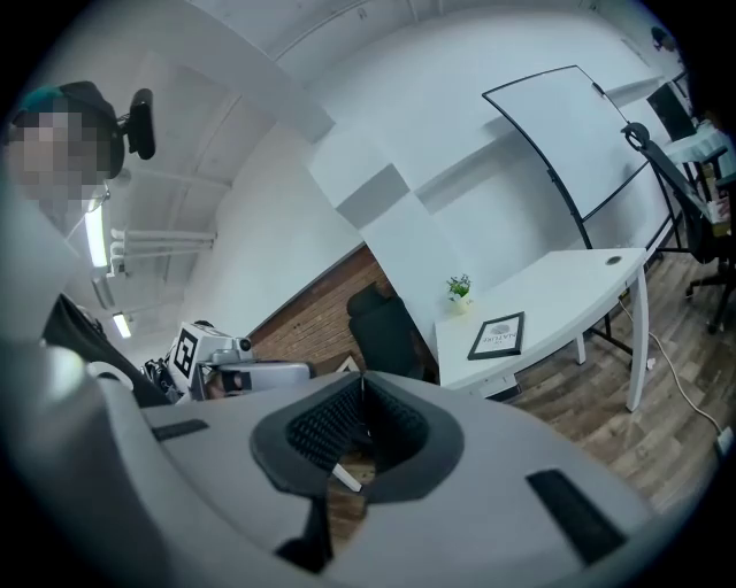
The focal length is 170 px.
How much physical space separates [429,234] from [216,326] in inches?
114.44

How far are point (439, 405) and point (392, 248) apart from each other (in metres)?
0.996

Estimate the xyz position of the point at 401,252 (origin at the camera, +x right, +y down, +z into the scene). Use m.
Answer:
(0.198, -0.217, 0.993)

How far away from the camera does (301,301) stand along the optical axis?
154.0 centimetres

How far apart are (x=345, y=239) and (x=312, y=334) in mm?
956

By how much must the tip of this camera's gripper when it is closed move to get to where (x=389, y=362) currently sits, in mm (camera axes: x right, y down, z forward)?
(146, 430, 982)

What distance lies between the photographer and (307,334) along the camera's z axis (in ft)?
5.244

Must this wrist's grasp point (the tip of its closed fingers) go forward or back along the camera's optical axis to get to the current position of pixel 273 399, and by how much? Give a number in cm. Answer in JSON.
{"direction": "back", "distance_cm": 4.1}

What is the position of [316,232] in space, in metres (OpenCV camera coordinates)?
(-0.380, -0.420, 1.227)

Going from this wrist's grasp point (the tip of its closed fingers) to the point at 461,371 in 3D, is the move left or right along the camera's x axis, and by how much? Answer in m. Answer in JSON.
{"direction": "right", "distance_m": 0.265}

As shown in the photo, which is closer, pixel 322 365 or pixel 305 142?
pixel 305 142

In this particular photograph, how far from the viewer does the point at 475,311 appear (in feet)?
2.356

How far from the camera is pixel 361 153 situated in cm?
82.6

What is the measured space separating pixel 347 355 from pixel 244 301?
1.277m

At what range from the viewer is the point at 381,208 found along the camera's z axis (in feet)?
3.199

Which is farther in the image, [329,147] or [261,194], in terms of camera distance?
[261,194]

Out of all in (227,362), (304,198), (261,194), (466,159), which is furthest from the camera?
(261,194)

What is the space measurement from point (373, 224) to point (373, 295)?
1.492ft

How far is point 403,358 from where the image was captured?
103.0cm

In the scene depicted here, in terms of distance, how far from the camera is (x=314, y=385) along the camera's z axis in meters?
0.090

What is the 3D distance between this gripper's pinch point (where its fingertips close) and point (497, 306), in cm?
75.8

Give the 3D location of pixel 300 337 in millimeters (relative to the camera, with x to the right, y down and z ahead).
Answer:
(-671, 480, 1635)

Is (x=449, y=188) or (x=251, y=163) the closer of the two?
(x=449, y=188)

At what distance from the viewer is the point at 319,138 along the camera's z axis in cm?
89.1

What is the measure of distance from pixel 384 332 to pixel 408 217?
0.724m

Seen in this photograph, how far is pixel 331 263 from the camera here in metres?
1.228

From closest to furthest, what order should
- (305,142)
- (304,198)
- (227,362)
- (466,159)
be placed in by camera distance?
(227,362) < (466,159) < (305,142) < (304,198)
